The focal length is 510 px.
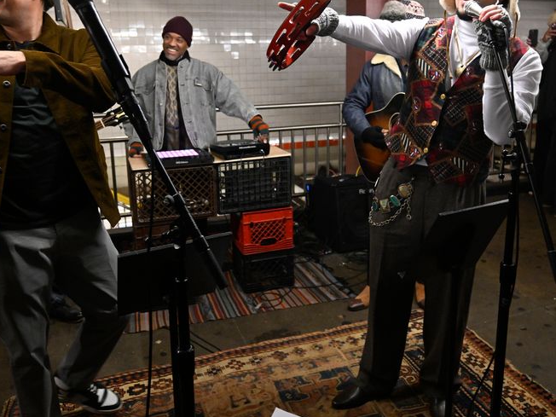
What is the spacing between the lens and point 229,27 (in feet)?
26.5

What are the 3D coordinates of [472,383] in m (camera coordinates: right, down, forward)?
(1.01, 0.90, 2.73)

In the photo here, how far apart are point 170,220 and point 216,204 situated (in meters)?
0.33

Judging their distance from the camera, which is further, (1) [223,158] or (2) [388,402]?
(1) [223,158]

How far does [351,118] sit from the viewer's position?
3.61 metres

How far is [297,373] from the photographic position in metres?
2.80

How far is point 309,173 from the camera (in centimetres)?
844

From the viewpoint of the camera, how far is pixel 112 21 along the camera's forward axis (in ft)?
24.2

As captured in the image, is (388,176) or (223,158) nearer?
(388,176)

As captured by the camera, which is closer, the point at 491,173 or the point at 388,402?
the point at 388,402

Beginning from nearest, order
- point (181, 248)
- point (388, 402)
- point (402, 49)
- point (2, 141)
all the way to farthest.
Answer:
point (181, 248)
point (2, 141)
point (402, 49)
point (388, 402)

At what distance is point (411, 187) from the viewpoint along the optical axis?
2.10 metres

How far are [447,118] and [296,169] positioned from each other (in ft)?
23.2

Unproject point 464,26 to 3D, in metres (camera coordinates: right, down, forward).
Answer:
(0.69, -0.68, 1.86)

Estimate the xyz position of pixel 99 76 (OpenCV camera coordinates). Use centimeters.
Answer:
(-61, -45, 168)

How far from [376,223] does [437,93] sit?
2.02 feet

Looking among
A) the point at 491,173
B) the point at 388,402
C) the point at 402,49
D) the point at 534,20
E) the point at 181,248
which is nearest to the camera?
the point at 181,248

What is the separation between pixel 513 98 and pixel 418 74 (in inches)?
18.9

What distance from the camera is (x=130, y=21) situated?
24.6ft

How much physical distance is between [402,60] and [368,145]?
59.9 inches

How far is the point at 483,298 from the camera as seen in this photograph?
3684mm

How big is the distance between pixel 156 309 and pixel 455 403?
180 centimetres

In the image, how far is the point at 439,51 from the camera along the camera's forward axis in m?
1.91
